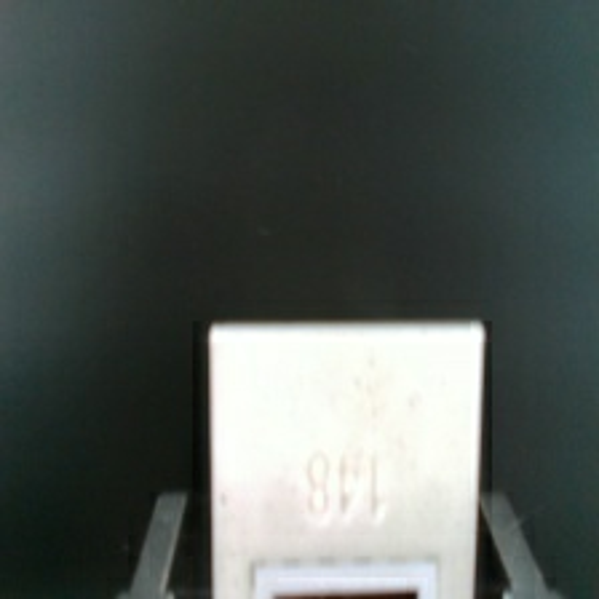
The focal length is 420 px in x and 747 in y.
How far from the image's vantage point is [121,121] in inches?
3.21

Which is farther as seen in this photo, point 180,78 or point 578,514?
point 578,514

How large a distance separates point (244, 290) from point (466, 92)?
0.172 feet

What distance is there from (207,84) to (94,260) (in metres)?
0.03

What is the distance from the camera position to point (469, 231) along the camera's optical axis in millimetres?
93

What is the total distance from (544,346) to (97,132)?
100 mm

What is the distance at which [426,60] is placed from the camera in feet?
0.29

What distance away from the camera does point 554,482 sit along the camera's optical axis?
10.3cm

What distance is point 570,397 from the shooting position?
0.331 feet

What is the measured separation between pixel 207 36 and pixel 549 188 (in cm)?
7.6

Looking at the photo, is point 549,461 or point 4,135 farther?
point 549,461

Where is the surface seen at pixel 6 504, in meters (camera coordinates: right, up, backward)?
(-0.060, -0.024, -0.086)

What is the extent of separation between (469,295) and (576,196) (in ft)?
0.09

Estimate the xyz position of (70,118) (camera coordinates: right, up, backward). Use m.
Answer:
(-0.044, 0.019, -0.080)

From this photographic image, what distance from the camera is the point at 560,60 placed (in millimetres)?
92

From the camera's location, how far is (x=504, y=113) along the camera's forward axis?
3.60 inches

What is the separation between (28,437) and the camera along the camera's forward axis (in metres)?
0.09

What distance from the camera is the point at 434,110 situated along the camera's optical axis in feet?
0.29

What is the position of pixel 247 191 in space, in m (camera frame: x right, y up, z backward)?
(-0.011, 0.012, -0.086)

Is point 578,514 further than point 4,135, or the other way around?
point 578,514
